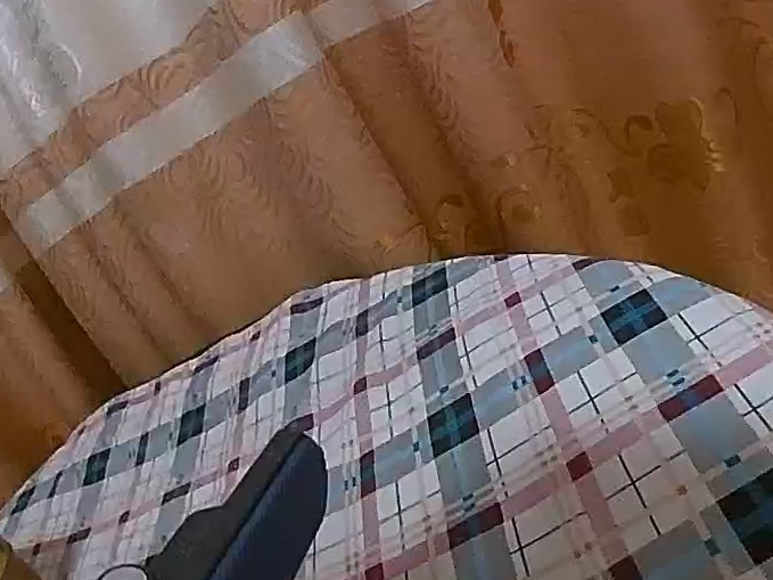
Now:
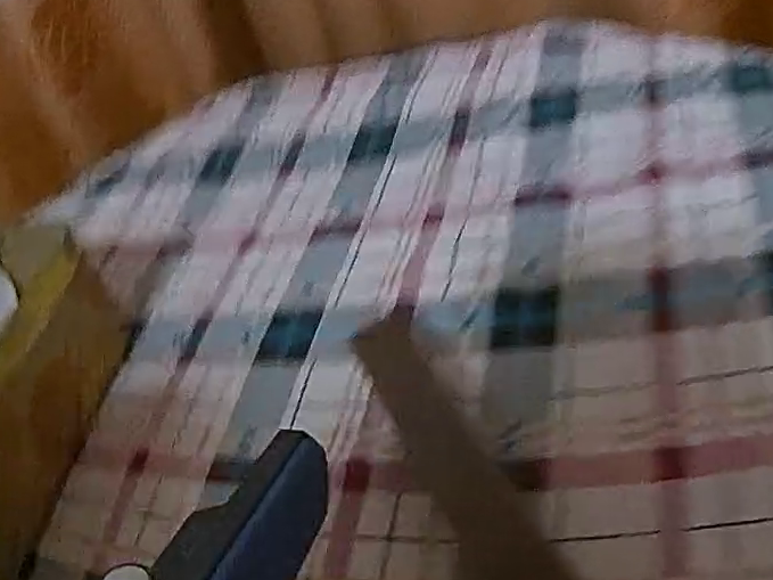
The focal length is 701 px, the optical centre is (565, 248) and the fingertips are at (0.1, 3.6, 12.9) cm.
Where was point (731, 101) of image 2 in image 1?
[412, 311]
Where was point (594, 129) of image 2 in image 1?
[324, 366]
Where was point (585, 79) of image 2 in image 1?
[319, 329]
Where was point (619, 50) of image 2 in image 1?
[341, 299]
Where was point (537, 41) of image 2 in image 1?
[287, 311]
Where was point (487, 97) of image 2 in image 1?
[258, 365]
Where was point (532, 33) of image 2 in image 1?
[284, 306]
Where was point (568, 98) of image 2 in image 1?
[308, 348]
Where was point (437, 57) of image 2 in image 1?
[227, 346]
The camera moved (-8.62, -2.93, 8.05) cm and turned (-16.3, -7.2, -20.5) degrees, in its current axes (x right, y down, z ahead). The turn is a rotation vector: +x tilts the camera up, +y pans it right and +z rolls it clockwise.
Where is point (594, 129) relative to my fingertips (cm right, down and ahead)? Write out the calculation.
Same point in image 1: (324, 366)
Lens distortion: too large to triangulate
Depth ≈ 26.6 cm
Right of the camera = (x - centre x) × depth / focal length = (594 - 565) × 26.6 / 701 = 1.1 cm
Down from the camera = (y - centre y) × depth / focal length = (129 - 248) × 26.6 / 701 = -4.5 cm
Offset = (right, down, depth) - fingertips = (1.1, -4.5, 26.6) - (0.1, 3.6, 12.9) = (1.0, -8.1, 13.7) cm
Between the fingers? no
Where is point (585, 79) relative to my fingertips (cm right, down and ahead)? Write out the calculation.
Same point in image 1: (319, 329)
Lens distortion: too large to triangulate
Depth ≈ 29.1 cm
Right of the camera ≈ 0.9 cm
Down from the camera ≈ -7.2 cm
Offset = (right, down, depth) - fingertips = (0.9, -7.2, 29.1) - (0.1, 3.6, 12.9) = (0.8, -10.8, 16.2) cm
Between the fingers? no
